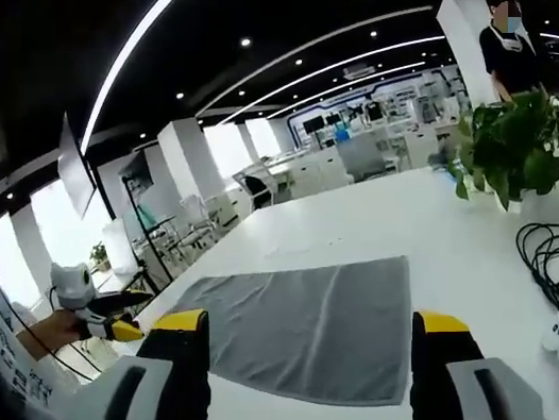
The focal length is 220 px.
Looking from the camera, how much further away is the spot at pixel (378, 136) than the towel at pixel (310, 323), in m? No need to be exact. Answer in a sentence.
Seen from the camera, the spot at pixel (378, 136) lies further off than the towel at pixel (310, 323) by about 1.99m.
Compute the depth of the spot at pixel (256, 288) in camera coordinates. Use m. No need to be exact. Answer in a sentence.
From the lens, the spot at pixel (256, 288) is about 0.59m away.
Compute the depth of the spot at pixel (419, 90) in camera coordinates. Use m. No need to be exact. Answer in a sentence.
The spot at pixel (419, 90) has a depth from the camera of 4.78m.
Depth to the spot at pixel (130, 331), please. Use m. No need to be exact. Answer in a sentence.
From the lens, the spot at pixel (130, 331) is about 0.23m away.
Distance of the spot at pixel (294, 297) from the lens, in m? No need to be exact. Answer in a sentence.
The spot at pixel (294, 297) sits 0.49m from the camera.
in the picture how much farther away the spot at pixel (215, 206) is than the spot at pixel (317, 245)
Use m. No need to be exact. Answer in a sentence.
The additional distance from the camera to the spot at pixel (215, 206), beyond the spot at pixel (317, 245), is 3.58m.
